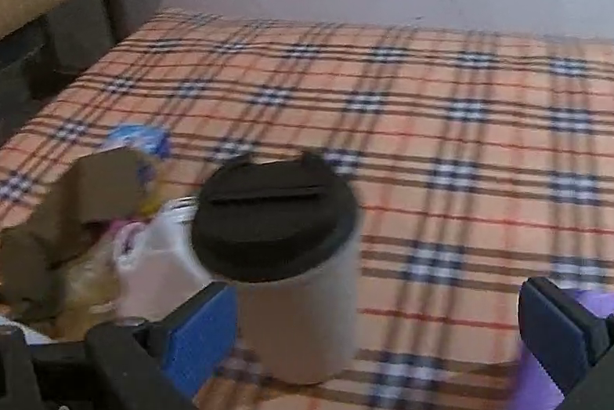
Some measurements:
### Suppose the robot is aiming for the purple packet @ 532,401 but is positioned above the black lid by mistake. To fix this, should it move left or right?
Right

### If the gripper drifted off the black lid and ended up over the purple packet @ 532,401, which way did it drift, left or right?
Right

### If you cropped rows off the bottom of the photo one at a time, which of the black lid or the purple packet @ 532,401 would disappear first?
The purple packet

